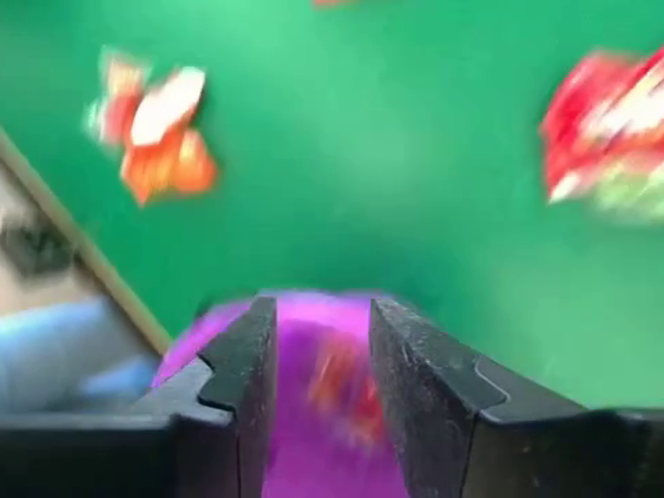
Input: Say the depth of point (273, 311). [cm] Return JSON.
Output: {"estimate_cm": 9.5}
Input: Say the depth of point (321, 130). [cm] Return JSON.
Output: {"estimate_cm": 30.0}
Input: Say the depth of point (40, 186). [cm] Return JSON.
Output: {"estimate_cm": 38.5}
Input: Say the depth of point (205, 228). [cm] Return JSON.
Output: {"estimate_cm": 33.9}
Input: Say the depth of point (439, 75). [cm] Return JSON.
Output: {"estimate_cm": 27.4}
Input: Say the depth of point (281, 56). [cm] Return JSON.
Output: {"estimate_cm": 30.0}
